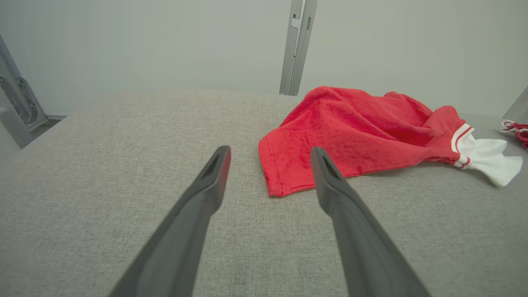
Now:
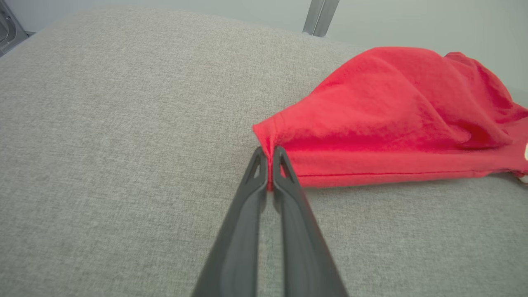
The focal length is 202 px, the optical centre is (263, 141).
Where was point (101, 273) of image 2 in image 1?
[142, 246]
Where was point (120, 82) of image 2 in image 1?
[147, 135]
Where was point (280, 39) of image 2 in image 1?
[256, 99]
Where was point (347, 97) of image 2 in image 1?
[299, 126]
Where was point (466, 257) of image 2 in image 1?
[403, 221]
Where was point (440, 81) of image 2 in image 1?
[361, 110]
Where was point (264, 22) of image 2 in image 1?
[247, 91]
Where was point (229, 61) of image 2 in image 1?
[221, 116]
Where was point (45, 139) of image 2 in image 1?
[98, 172]
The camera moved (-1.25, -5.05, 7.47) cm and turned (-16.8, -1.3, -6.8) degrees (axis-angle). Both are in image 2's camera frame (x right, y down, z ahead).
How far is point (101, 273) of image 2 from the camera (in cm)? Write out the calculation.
Match in image 1: (142, 246)
Lens distortion: too large to triangulate
Depth by eye ≈ 10.8 cm
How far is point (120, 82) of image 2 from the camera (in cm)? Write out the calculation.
Match in image 1: (147, 135)
Lens distortion: small
With the camera's turn undone = (147, 135) rotated by (16.8, 1.3, 6.8) degrees = (151, 59)
Parallax in x = 151 − 120 = 31 px
Pixels from centre = 151 − 263 = -112 px
Depth = (focal length × move right − pixels from centre × move ahead) / parallax = (202 × (-1.25) − (-112) × 7.47) / 31 = (-252.5 − (-836.64)) / 31 = 584.14 / 31 = 18.8 cm
